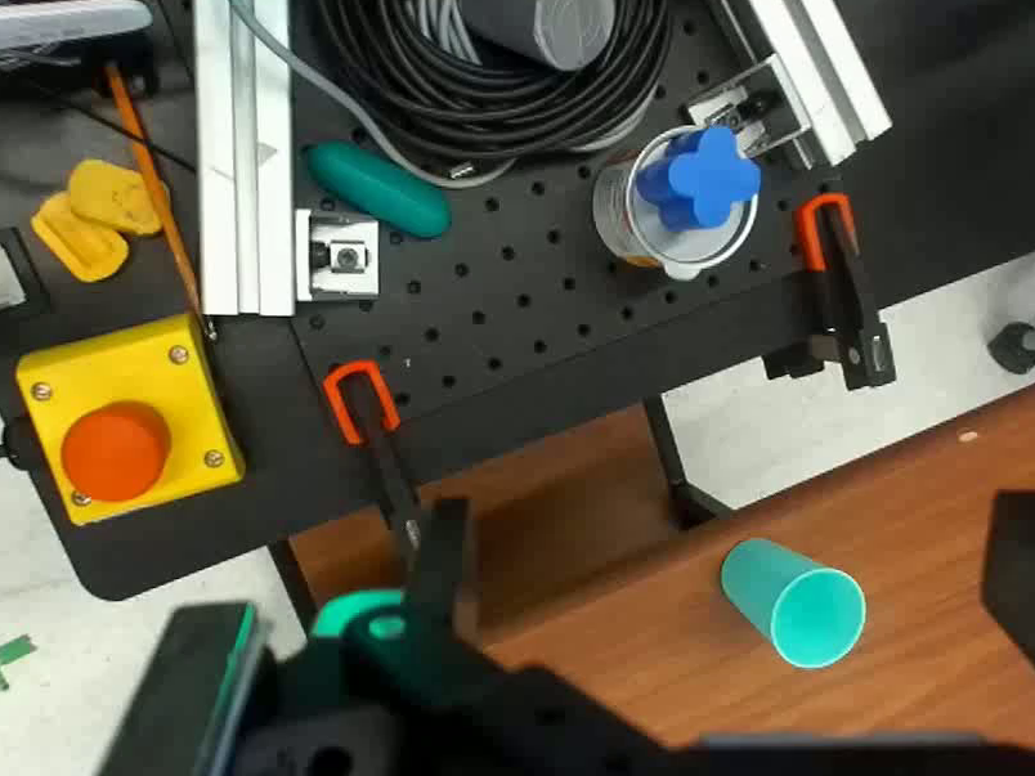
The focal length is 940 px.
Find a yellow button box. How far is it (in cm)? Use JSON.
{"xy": [128, 415], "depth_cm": 41.6}
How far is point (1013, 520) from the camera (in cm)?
15.4
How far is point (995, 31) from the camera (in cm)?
54.8
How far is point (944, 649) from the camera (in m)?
0.561
